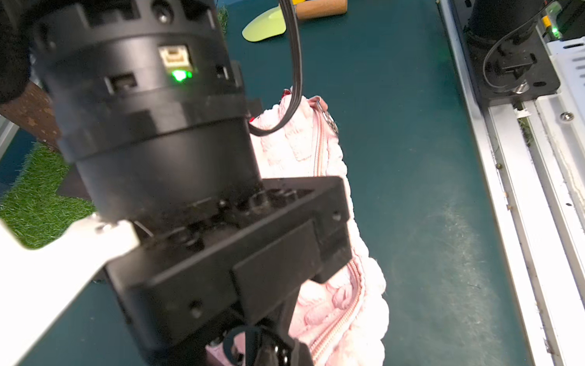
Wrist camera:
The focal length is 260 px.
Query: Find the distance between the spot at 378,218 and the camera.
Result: 26.8 cm
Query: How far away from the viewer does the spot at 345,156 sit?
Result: 30.8 cm
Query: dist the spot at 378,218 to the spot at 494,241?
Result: 9.9 cm
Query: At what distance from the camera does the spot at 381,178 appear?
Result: 28.6 cm
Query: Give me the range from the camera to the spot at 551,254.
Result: 21.9 cm
